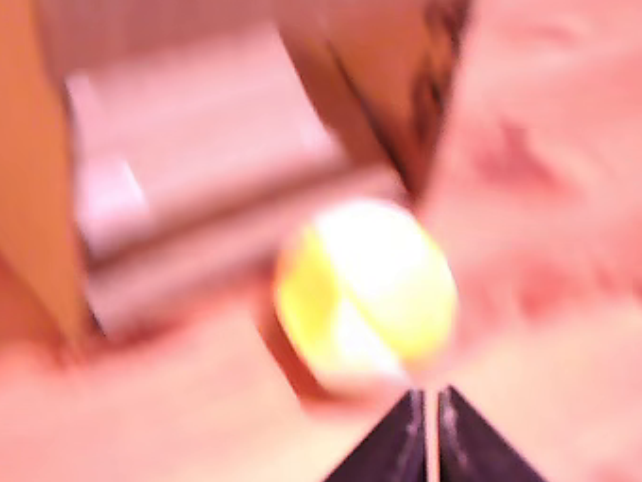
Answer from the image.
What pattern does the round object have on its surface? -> Yellow and white panels.
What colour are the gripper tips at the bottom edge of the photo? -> The gripper tips are dark, close to black with a purplish tint.
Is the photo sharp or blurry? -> Blurry and overexposed.
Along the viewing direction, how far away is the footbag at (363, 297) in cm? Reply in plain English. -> Measured from the camera, the footbag at (363, 297) is 25.8 centimeters away.
